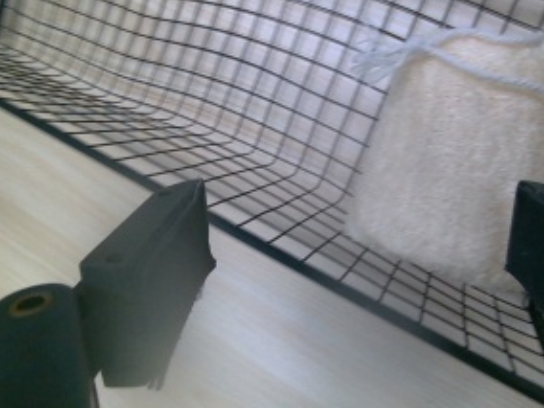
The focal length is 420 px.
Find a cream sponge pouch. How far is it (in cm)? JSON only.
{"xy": [458, 165], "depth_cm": 12.4}
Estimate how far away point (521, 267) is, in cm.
9.0
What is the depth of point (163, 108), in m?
0.237
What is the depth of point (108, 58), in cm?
25.2
